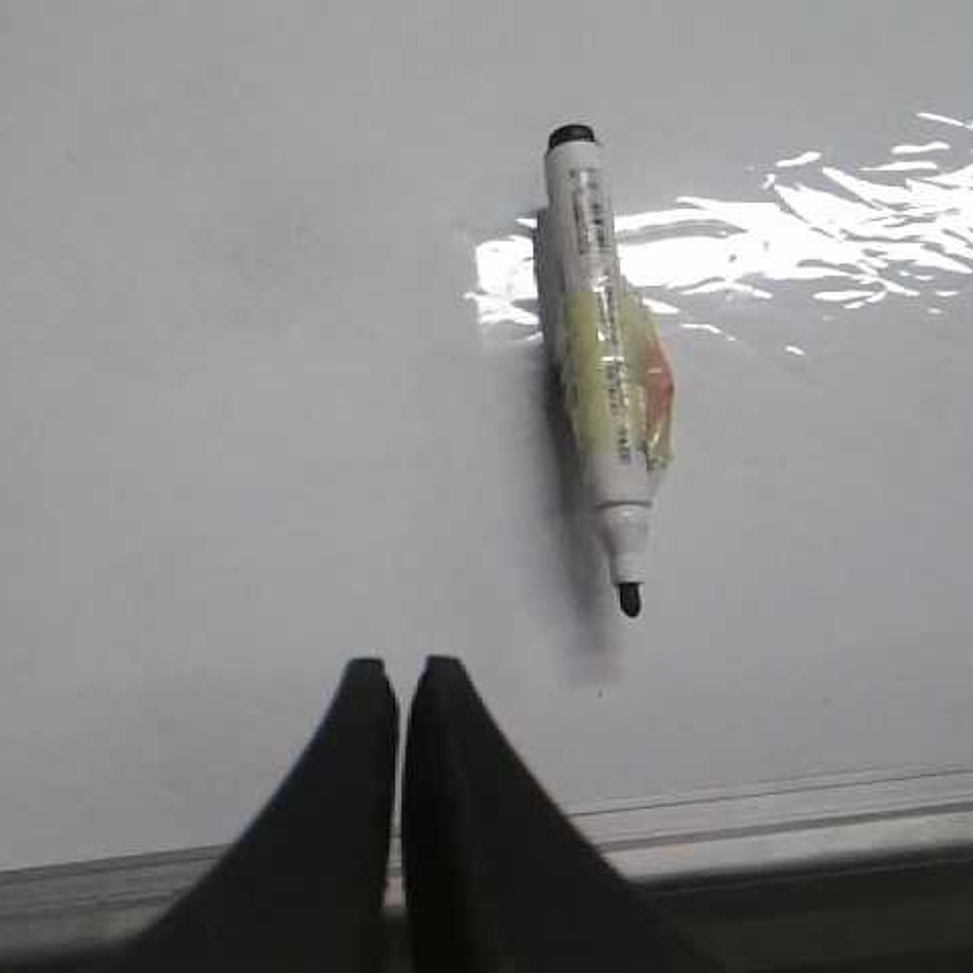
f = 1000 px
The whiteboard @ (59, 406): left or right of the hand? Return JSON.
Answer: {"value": "left"}
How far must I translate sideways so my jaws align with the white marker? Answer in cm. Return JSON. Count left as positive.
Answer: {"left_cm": -5.1}
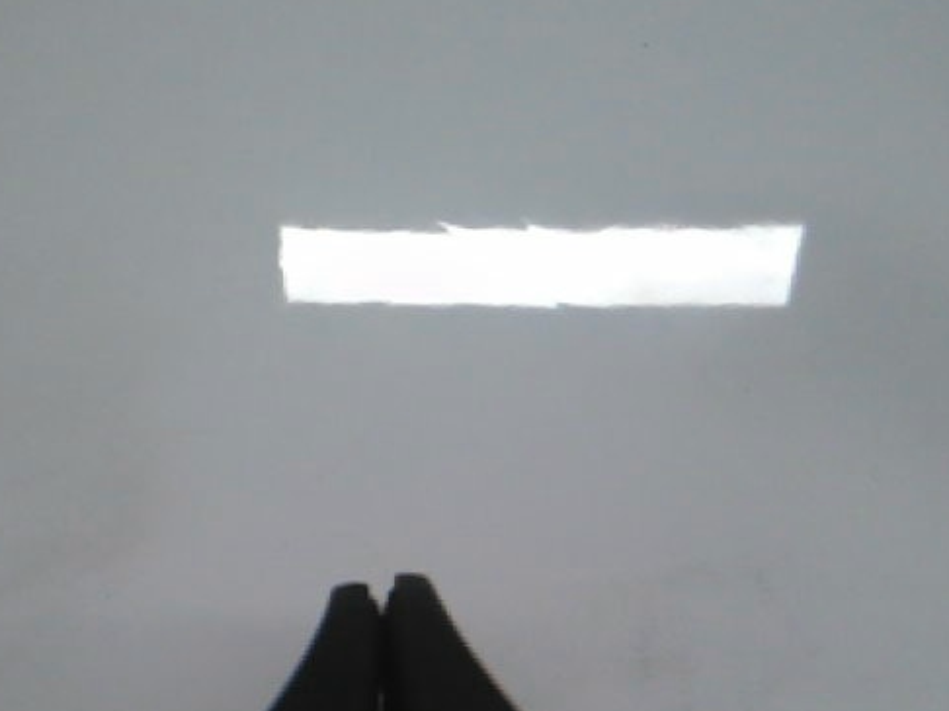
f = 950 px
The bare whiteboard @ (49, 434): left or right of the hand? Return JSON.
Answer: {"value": "left"}
